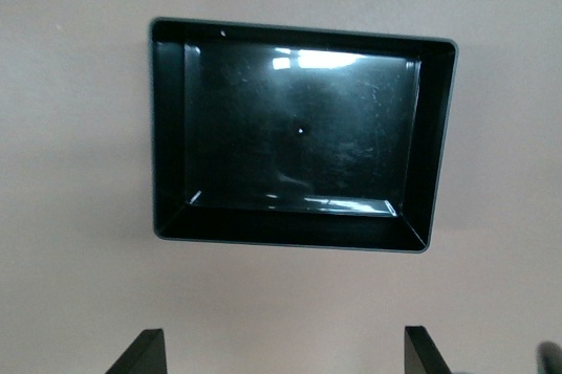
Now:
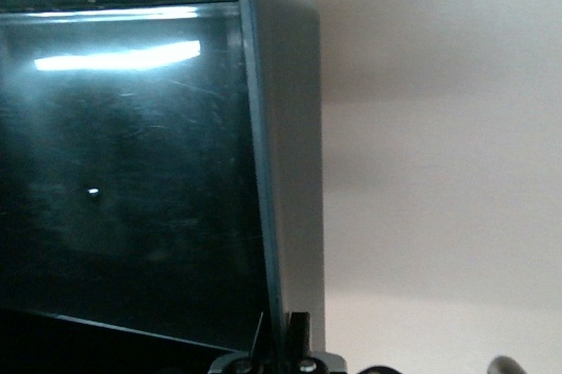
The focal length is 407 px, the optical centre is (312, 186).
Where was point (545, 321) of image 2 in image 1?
[465, 234]
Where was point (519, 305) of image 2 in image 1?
[449, 225]
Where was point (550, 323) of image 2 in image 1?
[468, 234]
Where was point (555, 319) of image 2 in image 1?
[470, 231]
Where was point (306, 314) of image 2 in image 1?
on the gripper
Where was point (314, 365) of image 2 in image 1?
on the gripper
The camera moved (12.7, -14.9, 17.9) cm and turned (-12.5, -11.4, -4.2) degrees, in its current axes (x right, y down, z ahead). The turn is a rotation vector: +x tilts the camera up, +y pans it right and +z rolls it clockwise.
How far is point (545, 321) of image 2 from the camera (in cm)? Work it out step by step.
Same point in image 1: (465, 234)
Lens distortion: small
Without the rotation = (465, 234) rotated by (12.5, 11.4, 4.2) degrees = (564, 160)
Disparity in y = 160 - 321 = -161 px
Pixels from centre = 160 - 186 = -26 px
Depth = (focal length * move down - pixels from centre * move ahead) / disparity = (407 * (-14.9) - (-26) * 17.9) / (-161) = (-6064.3 - (-465.4)) / (-161) = -5598.9 / (-161) = 34.8 cm
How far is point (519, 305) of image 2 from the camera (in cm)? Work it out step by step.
Same point in image 1: (449, 225)
Lens distortion: small
Without the rotation = (449, 225) rotated by (12.5, 11.4, 4.2) degrees = (547, 149)
Disparity in y = 149 - 305 = -156 px
Pixels from centre = 149 - 186 = -37 px
Depth = (focal length * move down - pixels from centre * move ahead) / disparity = (407 * (-14.9) - (-37) * 17.9) / (-156) = (-6064.3 - (-662.3)) / (-156) = -5402 / (-156) = 34.6 cm
